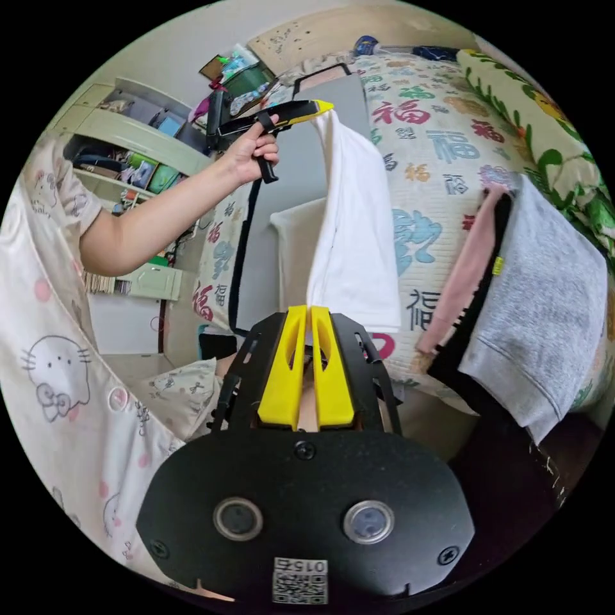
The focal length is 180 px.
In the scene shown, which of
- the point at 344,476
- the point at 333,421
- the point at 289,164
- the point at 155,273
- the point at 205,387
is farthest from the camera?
the point at 155,273

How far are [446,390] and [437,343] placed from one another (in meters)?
0.130

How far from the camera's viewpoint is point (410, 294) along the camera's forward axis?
1.304ft

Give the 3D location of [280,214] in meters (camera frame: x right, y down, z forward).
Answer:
(-0.102, -0.360, 0.588)

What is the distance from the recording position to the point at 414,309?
0.391 meters

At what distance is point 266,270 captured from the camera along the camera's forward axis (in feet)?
1.974

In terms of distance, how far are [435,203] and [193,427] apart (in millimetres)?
709

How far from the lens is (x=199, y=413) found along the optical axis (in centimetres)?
24.6

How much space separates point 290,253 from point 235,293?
286mm

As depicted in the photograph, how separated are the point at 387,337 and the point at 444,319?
141mm

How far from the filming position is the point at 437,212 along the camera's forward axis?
0.356 meters

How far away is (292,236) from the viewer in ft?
1.809

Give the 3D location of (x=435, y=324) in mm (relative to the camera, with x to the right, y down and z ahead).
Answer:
(282, 20, 345)

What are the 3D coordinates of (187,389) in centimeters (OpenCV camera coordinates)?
(-23.9, 14.5, 29.3)

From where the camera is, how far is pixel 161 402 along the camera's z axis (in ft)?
0.745

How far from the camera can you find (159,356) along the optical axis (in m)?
2.565

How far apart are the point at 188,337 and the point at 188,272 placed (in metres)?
0.888

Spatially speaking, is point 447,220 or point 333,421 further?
point 447,220

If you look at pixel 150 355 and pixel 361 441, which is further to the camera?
pixel 150 355

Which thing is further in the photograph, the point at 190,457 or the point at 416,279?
the point at 416,279

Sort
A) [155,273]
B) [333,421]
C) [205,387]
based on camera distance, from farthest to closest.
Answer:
1. [155,273]
2. [205,387]
3. [333,421]

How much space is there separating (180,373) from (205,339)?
2.893ft

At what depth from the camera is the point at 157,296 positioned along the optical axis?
6.580ft
